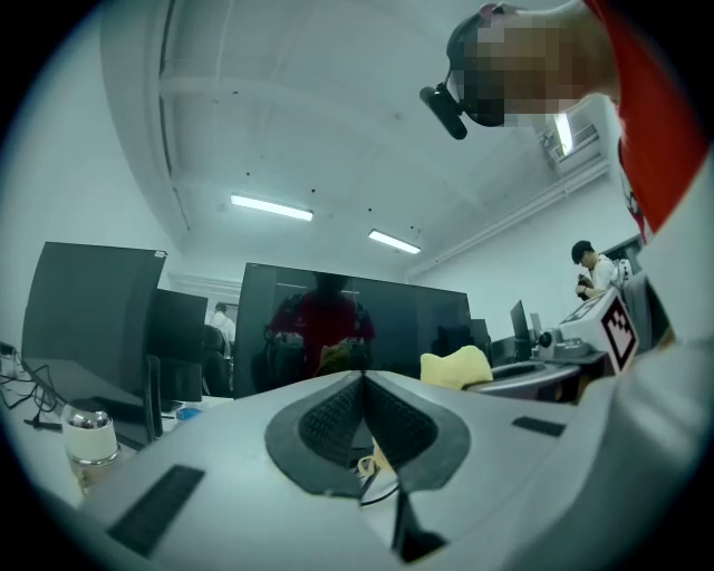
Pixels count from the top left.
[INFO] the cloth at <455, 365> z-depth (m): 0.132
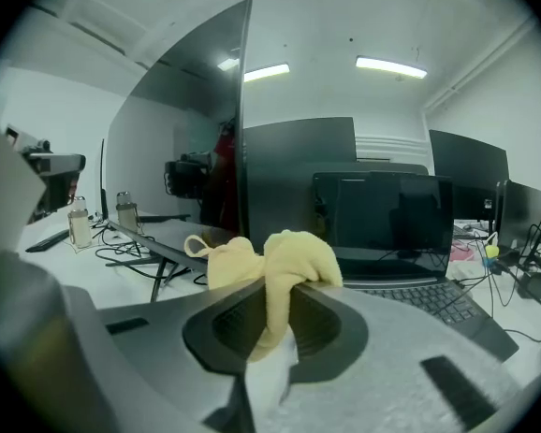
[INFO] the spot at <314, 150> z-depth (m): 0.456
